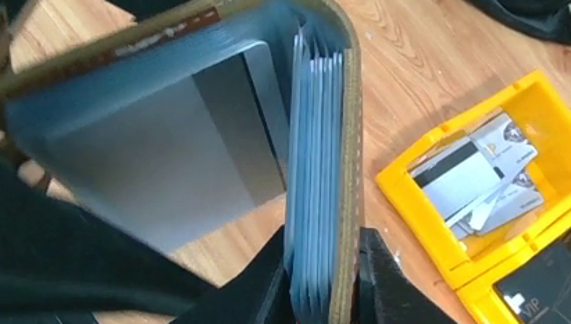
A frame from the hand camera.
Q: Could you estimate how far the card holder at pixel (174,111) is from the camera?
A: 141 millimetres
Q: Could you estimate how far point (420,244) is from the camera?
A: 534 millimetres
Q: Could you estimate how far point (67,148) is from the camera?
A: 138 millimetres
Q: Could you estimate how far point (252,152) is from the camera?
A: 168 millimetres
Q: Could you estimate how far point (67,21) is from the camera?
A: 560 millimetres
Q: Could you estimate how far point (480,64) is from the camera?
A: 619 millimetres
